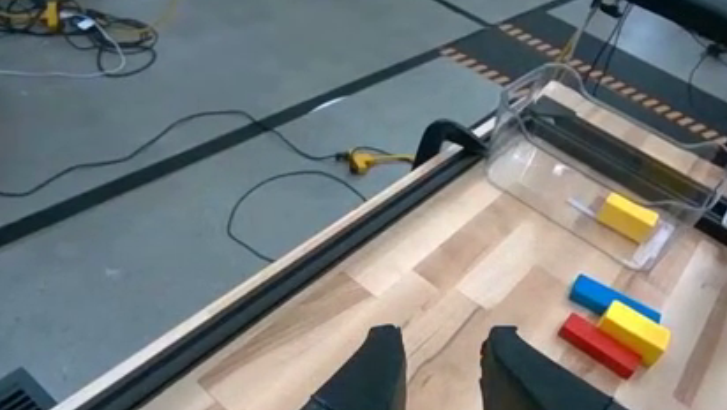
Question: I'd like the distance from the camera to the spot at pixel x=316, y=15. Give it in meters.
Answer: About 3.024 m

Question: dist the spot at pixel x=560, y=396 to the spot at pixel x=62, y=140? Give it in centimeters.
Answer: About 214.9 cm

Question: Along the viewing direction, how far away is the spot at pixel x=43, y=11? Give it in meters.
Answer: About 2.497 m

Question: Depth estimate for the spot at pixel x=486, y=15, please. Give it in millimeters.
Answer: About 3409 mm

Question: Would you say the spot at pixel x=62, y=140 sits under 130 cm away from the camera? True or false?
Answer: False

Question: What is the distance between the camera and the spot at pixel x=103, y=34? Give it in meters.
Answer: About 2.473 m

